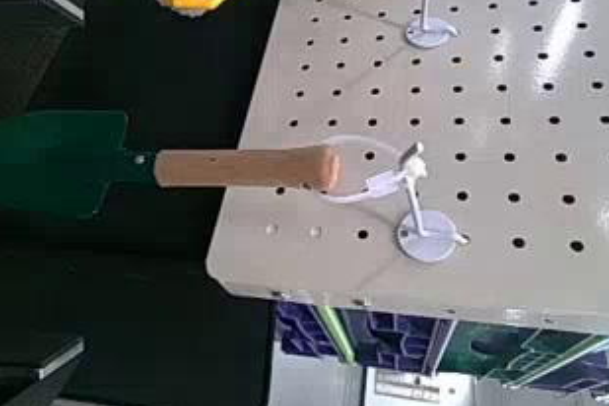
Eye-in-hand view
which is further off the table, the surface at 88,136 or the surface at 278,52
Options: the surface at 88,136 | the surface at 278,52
the surface at 88,136
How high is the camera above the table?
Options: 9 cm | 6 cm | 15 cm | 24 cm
24 cm
